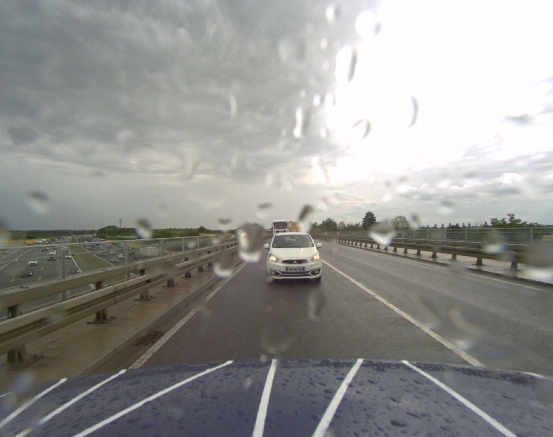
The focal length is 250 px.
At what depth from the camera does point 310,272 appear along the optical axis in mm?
7448

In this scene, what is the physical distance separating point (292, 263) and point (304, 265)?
36cm

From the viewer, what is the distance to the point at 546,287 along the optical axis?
243 inches

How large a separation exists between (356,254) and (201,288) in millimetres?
11064

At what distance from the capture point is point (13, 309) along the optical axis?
2691 mm

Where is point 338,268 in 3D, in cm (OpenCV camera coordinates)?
(257, 209, 1037)

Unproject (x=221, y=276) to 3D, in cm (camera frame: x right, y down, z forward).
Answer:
(-201, 216, 920)

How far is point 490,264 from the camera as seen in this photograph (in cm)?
978

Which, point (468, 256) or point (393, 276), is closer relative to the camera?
point (393, 276)

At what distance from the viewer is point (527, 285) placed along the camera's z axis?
6415 millimetres

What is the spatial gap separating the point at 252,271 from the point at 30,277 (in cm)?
706

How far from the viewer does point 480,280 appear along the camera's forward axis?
24.2 ft

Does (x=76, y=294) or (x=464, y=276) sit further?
(x=464, y=276)

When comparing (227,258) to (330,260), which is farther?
(227,258)

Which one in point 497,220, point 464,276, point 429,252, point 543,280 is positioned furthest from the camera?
point 497,220

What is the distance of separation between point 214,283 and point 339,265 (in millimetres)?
5883

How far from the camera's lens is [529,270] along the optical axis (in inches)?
329

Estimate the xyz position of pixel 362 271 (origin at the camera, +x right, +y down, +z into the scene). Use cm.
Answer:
(327, 203, 955)

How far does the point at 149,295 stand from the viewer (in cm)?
503

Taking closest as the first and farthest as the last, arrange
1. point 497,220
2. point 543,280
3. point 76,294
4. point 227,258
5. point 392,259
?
point 76,294 → point 543,280 → point 392,259 → point 227,258 → point 497,220

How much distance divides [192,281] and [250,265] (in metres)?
4.50

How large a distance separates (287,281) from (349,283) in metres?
1.92

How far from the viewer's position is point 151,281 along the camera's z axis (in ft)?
17.0
